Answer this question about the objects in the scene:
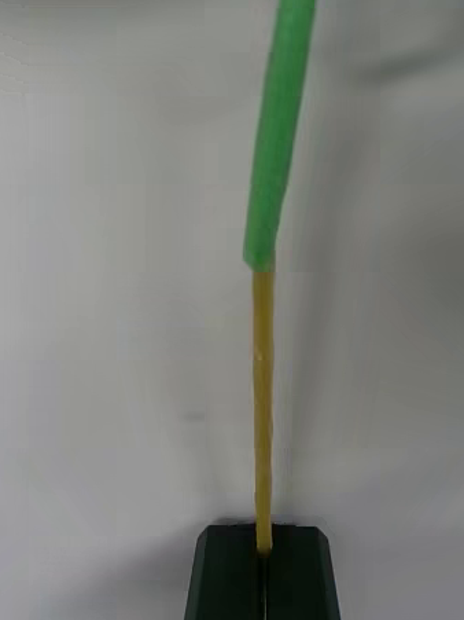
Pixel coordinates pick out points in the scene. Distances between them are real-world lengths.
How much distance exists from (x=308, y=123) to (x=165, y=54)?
23mm

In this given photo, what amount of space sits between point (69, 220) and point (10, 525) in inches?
2.38

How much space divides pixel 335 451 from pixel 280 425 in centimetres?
1.2

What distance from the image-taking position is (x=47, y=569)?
11.0 centimetres

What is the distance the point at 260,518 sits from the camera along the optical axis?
10.1 cm

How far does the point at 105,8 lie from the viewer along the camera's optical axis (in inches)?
2.89

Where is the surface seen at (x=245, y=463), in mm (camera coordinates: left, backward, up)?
(-3, -101, -28)

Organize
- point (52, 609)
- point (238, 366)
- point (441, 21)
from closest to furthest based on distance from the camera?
point (441, 21)
point (238, 366)
point (52, 609)

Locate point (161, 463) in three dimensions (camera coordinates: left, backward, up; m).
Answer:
(0.013, -0.101, -0.028)

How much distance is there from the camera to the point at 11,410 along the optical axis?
97mm

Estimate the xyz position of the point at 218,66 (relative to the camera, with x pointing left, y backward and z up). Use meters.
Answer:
(0.002, -0.076, 0.035)

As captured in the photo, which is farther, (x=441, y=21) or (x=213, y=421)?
(x=213, y=421)

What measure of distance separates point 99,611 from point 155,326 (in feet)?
0.209

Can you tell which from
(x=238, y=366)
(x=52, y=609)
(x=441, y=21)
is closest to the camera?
(x=441, y=21)

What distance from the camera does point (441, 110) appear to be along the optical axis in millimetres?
77

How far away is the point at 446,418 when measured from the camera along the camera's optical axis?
0.319ft

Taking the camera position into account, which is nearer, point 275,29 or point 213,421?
point 275,29

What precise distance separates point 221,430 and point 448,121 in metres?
0.064

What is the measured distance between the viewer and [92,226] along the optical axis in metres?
0.085

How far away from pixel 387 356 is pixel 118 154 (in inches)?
2.18

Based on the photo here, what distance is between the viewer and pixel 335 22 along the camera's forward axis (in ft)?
0.239

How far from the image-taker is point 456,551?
0.109 m

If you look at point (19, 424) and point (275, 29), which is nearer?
point (275, 29)
